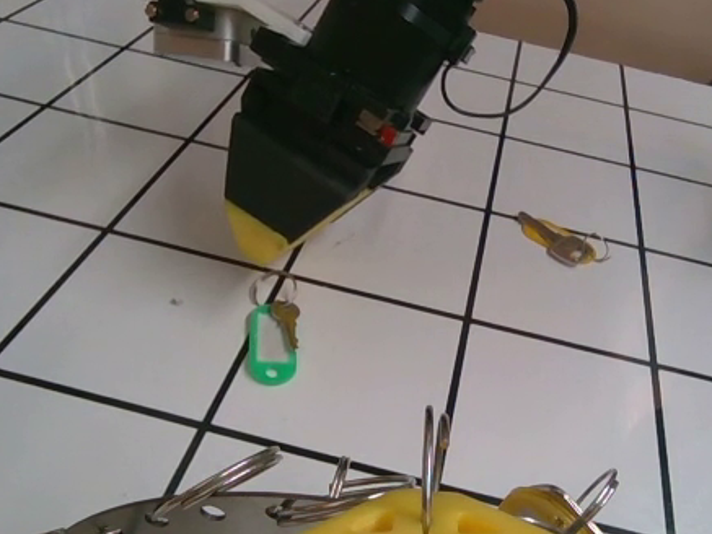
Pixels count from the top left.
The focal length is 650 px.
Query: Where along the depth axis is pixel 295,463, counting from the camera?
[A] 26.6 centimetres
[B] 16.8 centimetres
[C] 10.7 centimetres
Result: A
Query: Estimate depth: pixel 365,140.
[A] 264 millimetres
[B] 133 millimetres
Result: A
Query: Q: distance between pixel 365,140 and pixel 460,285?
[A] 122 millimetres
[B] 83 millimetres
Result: A
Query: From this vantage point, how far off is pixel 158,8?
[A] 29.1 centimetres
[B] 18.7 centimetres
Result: A
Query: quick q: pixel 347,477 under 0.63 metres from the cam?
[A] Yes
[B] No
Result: A
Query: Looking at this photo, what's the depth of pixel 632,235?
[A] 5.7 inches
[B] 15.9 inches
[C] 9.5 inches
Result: B
